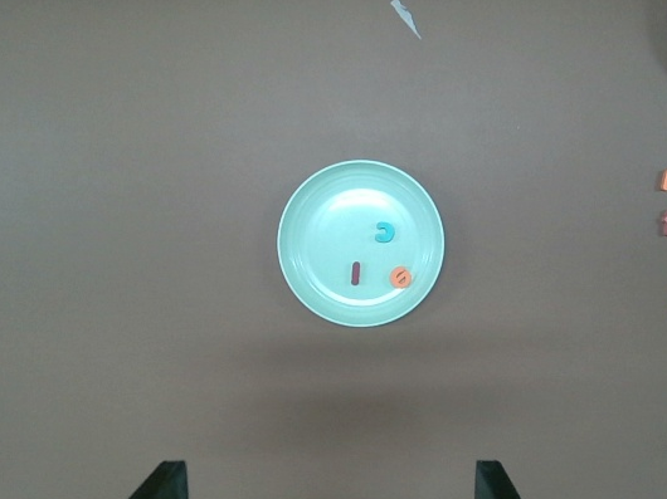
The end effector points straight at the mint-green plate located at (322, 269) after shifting 4 centimeters to the left and 5 centimeters up.
